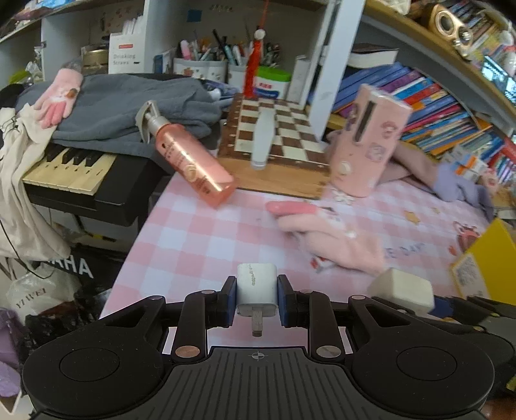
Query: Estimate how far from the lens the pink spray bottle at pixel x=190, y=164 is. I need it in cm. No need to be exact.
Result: ~24 centimeters
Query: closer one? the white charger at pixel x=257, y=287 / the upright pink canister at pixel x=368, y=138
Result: the white charger
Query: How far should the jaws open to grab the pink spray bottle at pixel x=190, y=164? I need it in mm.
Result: ~41 millimeters
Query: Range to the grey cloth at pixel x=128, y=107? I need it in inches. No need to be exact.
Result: ~11 inches
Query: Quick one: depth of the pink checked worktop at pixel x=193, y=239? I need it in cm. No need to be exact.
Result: ~24 centimeters
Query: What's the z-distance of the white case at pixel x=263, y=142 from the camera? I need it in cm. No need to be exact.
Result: ~29 centimeters
